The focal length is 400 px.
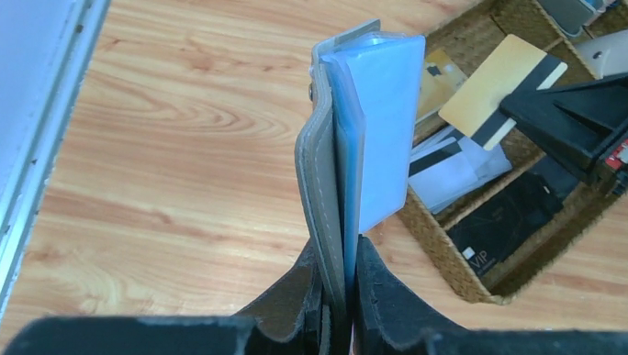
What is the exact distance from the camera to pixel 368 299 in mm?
87

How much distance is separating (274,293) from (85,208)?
367 mm

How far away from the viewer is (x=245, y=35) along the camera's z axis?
454 mm

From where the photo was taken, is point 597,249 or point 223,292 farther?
point 597,249

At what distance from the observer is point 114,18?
0.449 meters

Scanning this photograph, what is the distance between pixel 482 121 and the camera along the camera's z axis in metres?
0.297

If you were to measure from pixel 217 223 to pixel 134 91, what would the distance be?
16.4 cm

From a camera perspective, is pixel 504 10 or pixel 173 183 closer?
pixel 173 183

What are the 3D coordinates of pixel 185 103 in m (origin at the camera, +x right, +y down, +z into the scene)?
(-0.132, -0.077, 0.429)

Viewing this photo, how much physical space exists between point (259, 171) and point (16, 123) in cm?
23.6

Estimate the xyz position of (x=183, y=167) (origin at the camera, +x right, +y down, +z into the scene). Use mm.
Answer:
(-130, -10, 410)

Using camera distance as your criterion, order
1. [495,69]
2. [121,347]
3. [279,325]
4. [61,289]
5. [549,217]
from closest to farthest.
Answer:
[121,347] → [279,325] → [495,69] → [61,289] → [549,217]

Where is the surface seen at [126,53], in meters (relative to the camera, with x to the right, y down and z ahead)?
(-0.197, -0.130, 0.439)

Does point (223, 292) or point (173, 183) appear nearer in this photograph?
point (223, 292)

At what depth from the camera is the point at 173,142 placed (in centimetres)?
41.7

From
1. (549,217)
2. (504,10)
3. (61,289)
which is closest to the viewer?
(61,289)

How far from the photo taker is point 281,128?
428mm

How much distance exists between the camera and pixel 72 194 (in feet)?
1.304

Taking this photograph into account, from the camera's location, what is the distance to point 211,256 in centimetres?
38.9

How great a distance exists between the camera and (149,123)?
1.379 ft

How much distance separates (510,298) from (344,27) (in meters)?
0.339

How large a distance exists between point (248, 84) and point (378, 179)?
0.955 ft

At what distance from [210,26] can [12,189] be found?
0.839ft
